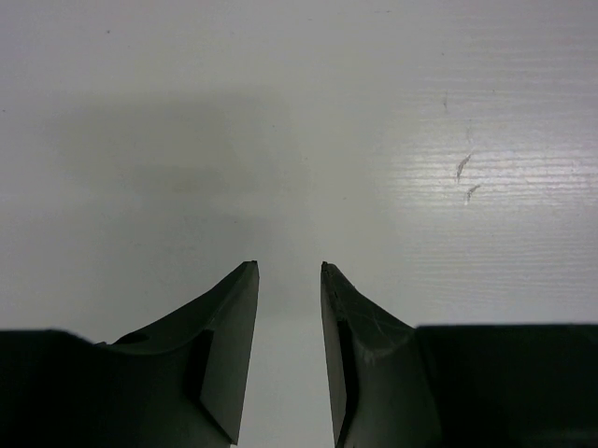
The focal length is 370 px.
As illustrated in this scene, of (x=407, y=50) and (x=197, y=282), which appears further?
(x=197, y=282)

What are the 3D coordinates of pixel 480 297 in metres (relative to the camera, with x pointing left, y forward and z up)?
(-0.112, 0.229, -0.046)

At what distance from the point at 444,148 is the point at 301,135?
85mm

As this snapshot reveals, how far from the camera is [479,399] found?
0.03 meters

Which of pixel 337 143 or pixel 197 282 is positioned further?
pixel 197 282

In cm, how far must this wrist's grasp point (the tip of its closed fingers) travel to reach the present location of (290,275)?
9.1

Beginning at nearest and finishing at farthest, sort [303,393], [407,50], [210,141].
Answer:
[407,50], [210,141], [303,393]

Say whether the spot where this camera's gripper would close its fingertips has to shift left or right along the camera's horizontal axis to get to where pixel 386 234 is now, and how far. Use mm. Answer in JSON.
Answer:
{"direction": "right", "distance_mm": 59}

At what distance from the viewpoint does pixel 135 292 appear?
0.831 feet

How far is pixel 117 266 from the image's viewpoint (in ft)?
0.82

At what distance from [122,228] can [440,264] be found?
0.21 meters

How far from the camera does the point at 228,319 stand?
0.336ft

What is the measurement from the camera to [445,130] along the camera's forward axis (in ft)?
0.70

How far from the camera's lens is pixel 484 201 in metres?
0.22

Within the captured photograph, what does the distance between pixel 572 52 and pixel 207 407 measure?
0.25 m

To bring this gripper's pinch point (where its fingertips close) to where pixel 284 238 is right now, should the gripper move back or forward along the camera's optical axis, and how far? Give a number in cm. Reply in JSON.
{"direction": "forward", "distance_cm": 8.6}

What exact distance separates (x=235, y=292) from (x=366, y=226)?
0.433 ft

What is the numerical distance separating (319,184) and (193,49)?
0.11m

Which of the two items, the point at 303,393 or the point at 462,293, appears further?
the point at 303,393

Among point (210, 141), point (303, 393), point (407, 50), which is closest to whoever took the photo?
point (407, 50)

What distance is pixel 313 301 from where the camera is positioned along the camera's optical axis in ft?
0.79

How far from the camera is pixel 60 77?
232 millimetres

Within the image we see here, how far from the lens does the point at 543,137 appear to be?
0.686 ft

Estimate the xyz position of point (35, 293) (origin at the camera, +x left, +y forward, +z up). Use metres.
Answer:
(0.194, 0.262, -0.050)

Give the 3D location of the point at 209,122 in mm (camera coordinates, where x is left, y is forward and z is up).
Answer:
(58, 227, 63)

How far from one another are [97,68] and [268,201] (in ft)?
0.45

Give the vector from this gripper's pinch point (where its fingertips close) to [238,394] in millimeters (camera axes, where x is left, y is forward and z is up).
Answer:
(15, -27, -38)
